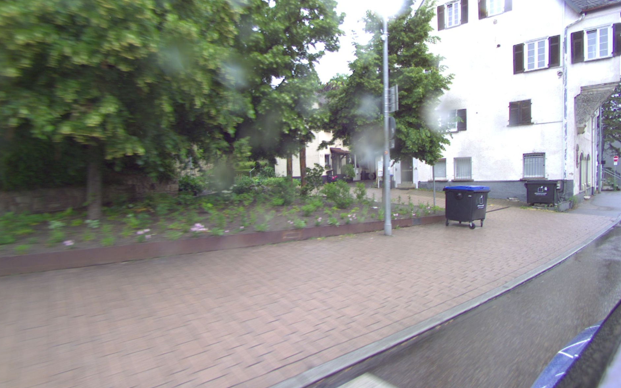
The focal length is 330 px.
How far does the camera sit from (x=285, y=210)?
974 cm

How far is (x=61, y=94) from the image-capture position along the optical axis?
16.1 ft

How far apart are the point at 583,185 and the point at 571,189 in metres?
2.47

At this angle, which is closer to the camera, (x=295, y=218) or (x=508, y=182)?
(x=295, y=218)

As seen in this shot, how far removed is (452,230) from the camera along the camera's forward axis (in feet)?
31.6

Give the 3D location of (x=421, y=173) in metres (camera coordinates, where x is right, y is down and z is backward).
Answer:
(7.01, -1.25, -20.66)

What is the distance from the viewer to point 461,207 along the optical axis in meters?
10.4

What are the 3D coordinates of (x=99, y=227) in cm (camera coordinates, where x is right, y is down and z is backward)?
(-382, 58, -588)

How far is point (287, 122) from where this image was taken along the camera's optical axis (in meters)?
9.87

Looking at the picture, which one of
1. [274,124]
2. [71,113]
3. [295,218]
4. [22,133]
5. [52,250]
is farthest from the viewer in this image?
[274,124]

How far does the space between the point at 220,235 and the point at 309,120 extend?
5.37 meters

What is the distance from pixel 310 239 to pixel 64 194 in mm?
8320

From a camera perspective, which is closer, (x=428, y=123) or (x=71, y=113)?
(x=71, y=113)

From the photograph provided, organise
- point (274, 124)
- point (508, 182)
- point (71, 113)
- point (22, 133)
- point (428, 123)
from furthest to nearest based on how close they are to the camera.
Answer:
1. point (508, 182)
2. point (428, 123)
3. point (274, 124)
4. point (22, 133)
5. point (71, 113)

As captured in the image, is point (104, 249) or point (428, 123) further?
point (428, 123)

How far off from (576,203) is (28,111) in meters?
20.4

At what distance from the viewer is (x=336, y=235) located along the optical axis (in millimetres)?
8199

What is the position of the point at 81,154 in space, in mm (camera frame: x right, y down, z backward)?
(-4486, -744, -6340)

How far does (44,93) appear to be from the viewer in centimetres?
495

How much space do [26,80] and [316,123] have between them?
735 cm

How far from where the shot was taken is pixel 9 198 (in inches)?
350

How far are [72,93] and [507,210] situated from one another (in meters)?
15.4

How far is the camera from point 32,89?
15.7 ft
